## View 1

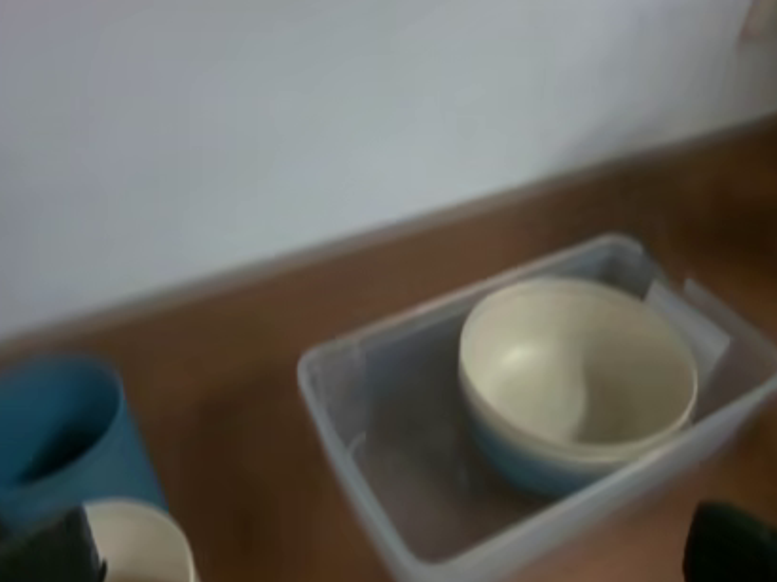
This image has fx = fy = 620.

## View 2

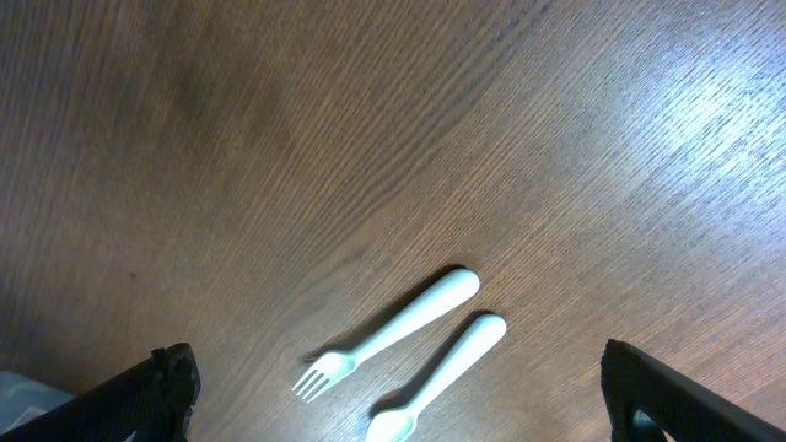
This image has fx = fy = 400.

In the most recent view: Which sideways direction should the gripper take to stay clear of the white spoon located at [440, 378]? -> Left.
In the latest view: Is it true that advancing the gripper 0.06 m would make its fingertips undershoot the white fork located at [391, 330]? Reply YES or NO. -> YES.
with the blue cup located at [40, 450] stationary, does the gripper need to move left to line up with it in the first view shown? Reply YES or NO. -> YES.
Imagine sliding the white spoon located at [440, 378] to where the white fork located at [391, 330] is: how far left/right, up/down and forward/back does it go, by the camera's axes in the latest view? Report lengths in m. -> 0.035 m left; 0.039 m up; 0.019 m back.
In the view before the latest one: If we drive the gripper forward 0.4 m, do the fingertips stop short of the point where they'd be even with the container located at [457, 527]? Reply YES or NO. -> NO.
